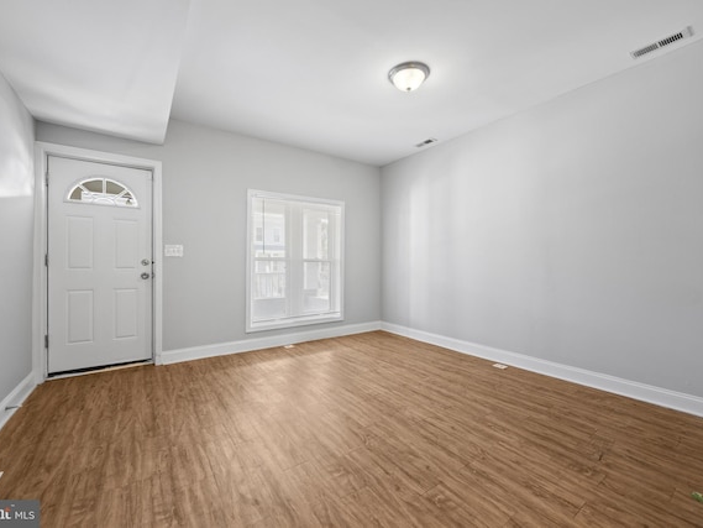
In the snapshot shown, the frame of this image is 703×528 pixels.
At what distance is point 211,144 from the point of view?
4004 millimetres

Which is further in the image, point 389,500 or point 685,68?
point 685,68

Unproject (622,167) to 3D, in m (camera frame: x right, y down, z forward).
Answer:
(2.50, -0.89, 2.89)

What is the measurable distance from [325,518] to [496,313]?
10.4 ft

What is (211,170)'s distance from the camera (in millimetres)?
4012

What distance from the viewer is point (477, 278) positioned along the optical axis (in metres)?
4.11

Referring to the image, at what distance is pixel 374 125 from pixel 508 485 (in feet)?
12.4

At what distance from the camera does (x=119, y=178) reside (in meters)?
3.54

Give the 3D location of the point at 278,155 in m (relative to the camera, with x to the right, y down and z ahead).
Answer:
(-1.06, -1.59, 4.53)

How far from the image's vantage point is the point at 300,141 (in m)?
4.47

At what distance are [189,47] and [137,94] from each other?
0.63 m

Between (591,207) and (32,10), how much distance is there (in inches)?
177

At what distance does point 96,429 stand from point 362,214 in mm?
4340

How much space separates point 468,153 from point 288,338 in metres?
3.62

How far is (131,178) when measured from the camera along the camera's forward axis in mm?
3597

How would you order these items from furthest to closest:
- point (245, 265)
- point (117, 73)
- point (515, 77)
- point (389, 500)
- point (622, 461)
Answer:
point (245, 265), point (515, 77), point (117, 73), point (622, 461), point (389, 500)

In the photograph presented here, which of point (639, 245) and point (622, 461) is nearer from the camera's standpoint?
point (622, 461)

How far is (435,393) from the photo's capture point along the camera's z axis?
2.88 m

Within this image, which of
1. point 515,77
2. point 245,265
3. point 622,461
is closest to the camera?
point 622,461

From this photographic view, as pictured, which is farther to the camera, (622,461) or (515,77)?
(515,77)

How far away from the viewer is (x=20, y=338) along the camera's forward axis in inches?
109

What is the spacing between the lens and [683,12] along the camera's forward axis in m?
2.22

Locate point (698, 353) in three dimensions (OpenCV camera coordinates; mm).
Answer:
(2782, 712, 2510)
